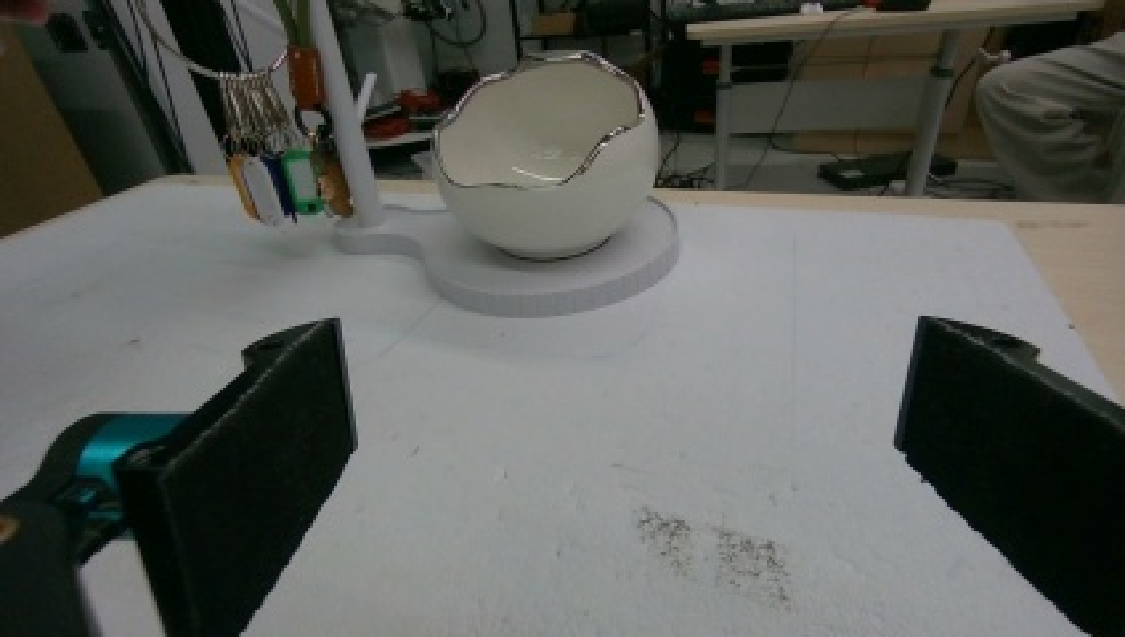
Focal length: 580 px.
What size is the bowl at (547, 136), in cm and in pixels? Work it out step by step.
Actual size ~ 13.0 cm
Opposite edges: (471, 232), (627, 77)
Size in pixels = sqrt((627 - 471)**2 + (232 - 77)**2) = 220 px
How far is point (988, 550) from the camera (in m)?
0.183
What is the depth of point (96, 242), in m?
0.490
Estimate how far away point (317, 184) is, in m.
0.389
